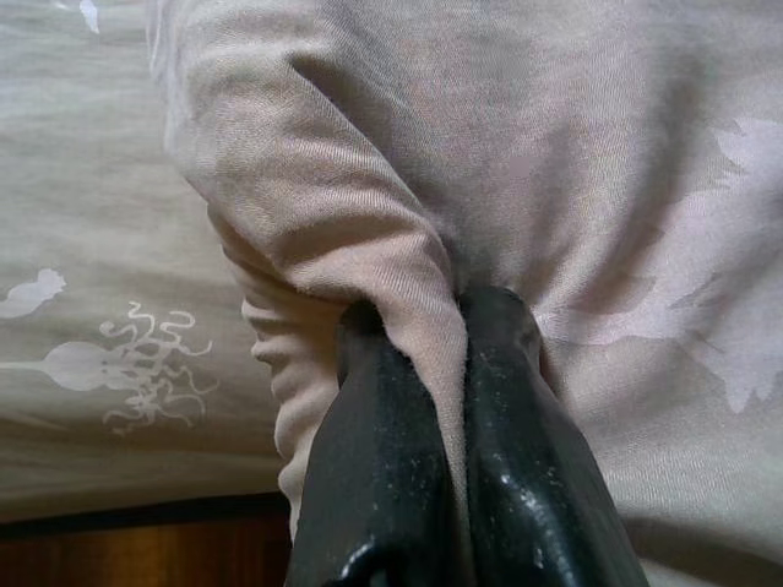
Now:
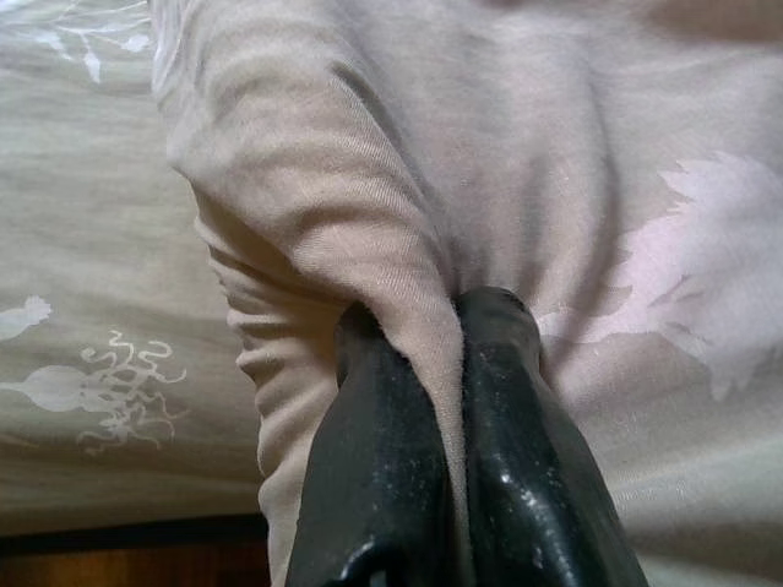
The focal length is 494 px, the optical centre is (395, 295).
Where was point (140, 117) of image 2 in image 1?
[144, 67]
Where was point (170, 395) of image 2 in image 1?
[197, 368]
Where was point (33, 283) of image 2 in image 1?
[44, 255]
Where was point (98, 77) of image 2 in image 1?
[96, 27]
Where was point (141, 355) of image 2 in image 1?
[163, 327]
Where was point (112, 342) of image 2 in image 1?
[131, 314]
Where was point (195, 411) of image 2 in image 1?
[224, 384]
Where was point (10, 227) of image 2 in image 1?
[16, 196]
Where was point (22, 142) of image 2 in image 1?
[21, 103]
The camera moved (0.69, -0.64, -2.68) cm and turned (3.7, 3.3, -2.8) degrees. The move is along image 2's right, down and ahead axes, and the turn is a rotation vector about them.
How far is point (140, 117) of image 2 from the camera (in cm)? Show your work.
In image 1: (144, 67)
Lens distortion: small
Without the rotation = (144, 67) rotated by (-3.7, -3.3, 2.8) degrees = (126, 86)
Shift in y = 86 - 117 = -31 px
Pixels from centre = 86 - 295 = -209 px
Depth = (focal length * move down - pixels from centre * move ahead) / shift = (494 * (-0.64) - (-209) * (-2.68)) / (-31) = (-316.16 - 560.12) / (-31) = -876.28 / (-31) = 28.3 cm
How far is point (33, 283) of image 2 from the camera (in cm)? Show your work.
In image 1: (44, 255)
Lens distortion: small
Without the rotation = (44, 255) rotated by (-3.7, -3.3, 2.8) degrees = (3, 267)
Shift in x = 3 - 33 = -30 px
Pixels from centre = 3 - 395 = -392 px
Depth = (focal length * move right - pixels from centre * move ahead) / shift = (494 * 0.69 - (-392) * (-2.68)) / (-30) = (340.86 - 1050.56) / (-30) = -709.7 / (-30) = 23.7 cm
